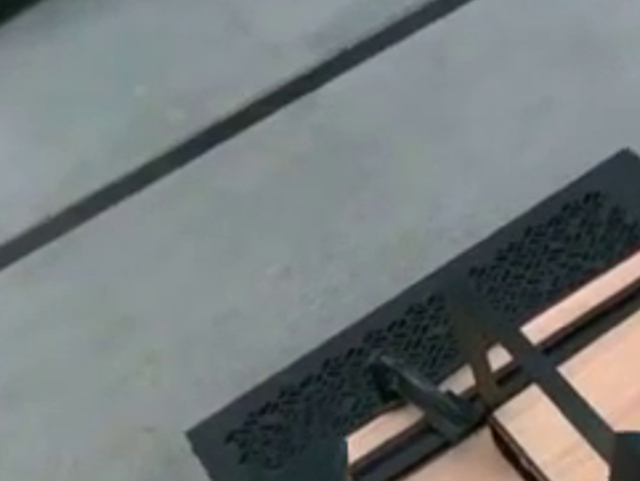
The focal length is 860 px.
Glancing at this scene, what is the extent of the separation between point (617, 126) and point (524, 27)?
398mm

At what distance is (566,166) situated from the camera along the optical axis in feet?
5.73

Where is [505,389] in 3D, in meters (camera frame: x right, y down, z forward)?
(0.112, 0.089, 0.504)

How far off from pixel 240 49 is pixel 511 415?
6.247 ft

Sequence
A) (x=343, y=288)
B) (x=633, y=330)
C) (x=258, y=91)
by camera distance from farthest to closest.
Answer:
(x=258, y=91), (x=343, y=288), (x=633, y=330)

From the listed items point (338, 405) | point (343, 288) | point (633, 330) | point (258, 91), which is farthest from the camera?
point (258, 91)

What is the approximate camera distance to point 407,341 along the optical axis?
912 millimetres

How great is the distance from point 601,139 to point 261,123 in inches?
30.74

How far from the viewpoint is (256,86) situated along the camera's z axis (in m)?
2.16

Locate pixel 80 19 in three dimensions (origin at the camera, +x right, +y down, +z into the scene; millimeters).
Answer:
(-656, -606, 2529)

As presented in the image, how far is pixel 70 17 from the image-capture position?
8.367 ft

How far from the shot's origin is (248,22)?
91.65 inches

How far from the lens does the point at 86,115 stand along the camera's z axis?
2.26 m

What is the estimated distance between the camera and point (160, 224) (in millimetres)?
1954

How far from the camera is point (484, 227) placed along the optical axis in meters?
1.71

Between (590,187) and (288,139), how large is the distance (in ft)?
3.67

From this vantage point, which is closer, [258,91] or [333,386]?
[333,386]

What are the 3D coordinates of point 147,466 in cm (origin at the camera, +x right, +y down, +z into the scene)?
(-31.1, 41.3, 156.9)

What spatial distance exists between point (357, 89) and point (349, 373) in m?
1.26

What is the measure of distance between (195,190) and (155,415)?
0.57 m

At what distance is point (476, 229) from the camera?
1704mm

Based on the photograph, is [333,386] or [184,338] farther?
[184,338]

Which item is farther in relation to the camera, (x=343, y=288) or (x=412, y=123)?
(x=412, y=123)
